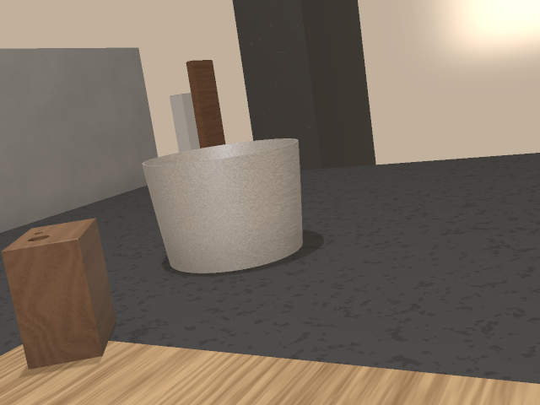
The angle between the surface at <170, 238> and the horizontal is 84°.
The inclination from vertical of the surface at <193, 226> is 5°.
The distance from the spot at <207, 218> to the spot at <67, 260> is 153 millimetres.
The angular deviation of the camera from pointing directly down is 80°.
